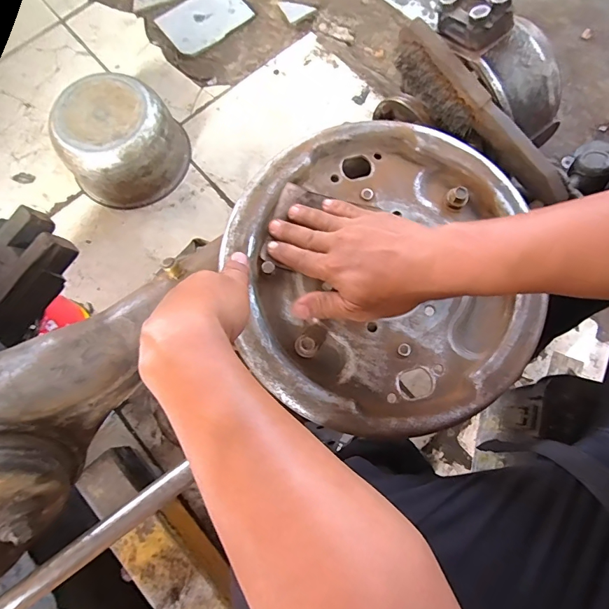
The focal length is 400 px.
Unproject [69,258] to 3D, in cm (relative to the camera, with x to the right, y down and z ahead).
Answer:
(-32.2, -6.2, 58.0)

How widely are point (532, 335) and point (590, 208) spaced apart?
0.466 ft

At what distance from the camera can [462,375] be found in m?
0.355

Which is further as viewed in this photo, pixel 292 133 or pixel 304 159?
pixel 292 133

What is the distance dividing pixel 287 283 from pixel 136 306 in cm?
15.3

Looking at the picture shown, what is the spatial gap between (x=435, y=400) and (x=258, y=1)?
1.003m

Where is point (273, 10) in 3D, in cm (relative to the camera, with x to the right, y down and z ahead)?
(-6.6, -65.3, 94.4)

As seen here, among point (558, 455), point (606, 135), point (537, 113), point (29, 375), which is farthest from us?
point (606, 135)

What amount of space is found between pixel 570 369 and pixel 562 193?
1.375 ft

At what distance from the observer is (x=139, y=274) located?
2.593 ft

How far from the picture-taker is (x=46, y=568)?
1.095ft

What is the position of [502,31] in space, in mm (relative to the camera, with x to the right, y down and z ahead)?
(198, -270, 405)

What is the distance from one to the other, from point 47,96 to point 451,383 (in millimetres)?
1011

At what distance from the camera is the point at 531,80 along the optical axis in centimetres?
41.7

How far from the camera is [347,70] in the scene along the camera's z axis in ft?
2.921

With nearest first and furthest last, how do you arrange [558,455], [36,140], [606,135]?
[558,455], [606,135], [36,140]

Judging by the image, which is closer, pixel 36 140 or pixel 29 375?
pixel 29 375

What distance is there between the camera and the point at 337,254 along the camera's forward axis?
331 millimetres

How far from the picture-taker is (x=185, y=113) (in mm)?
885

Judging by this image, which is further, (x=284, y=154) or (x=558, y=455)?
(x=284, y=154)

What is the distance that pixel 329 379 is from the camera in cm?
36.0

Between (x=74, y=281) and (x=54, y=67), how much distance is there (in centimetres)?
50.0

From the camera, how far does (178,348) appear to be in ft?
0.759
